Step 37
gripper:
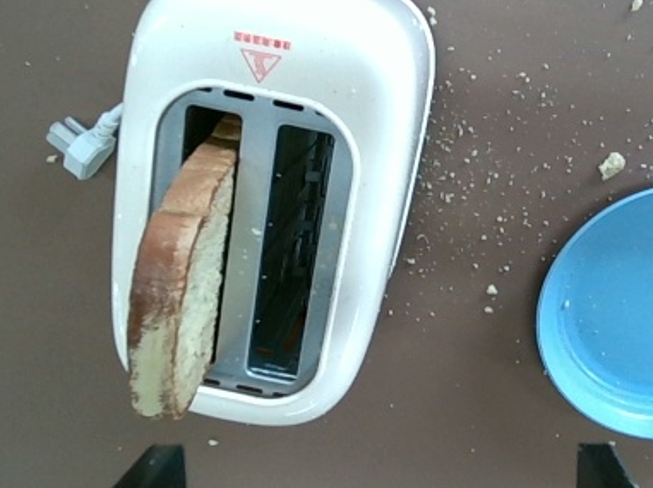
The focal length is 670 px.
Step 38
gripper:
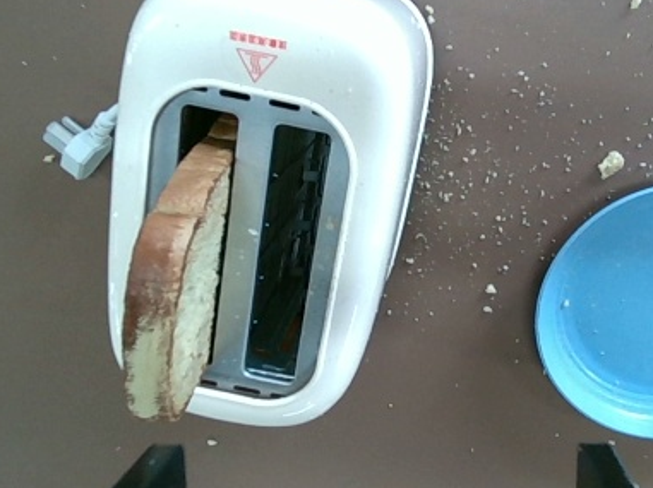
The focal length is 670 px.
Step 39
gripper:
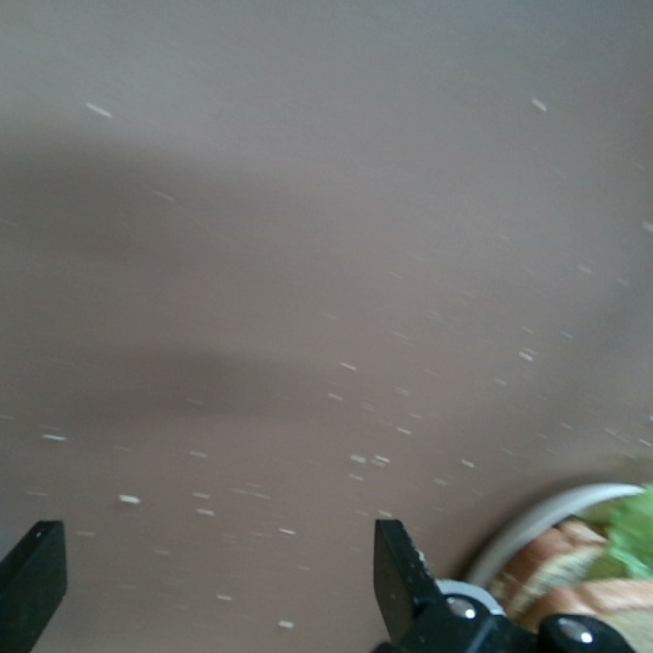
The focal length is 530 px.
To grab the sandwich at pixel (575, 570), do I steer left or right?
right
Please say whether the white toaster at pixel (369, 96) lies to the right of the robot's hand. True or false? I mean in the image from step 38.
false
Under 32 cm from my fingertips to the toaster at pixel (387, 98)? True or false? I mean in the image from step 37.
true
